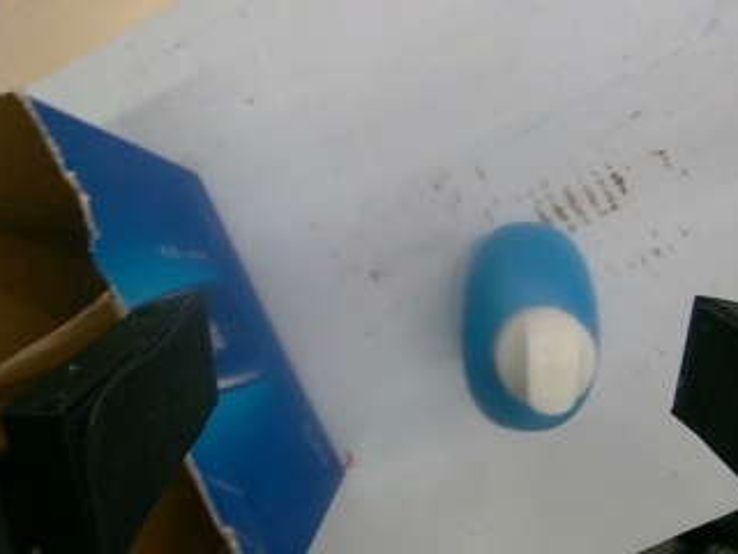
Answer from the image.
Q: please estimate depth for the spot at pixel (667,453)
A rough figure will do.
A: 34 cm
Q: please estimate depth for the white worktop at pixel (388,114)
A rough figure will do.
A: 36 cm
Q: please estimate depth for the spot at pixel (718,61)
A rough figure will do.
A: 33 cm
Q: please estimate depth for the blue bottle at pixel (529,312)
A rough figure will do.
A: 17 cm
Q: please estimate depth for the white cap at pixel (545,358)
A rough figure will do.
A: 16 cm
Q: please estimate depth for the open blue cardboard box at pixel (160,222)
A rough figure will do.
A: 28 cm
